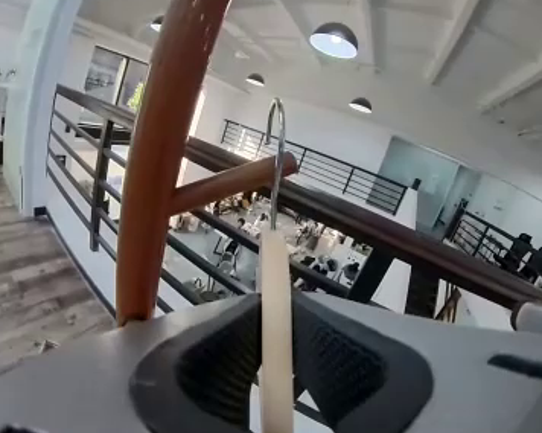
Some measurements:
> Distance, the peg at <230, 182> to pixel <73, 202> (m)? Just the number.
1.90
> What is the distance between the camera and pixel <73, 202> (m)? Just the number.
1.40
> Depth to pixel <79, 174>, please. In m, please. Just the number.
3.56
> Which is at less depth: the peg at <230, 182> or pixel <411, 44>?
peg at <230, 182>
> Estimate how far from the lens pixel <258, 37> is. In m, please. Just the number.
4.53
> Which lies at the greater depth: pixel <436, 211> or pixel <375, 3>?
pixel <436, 211>
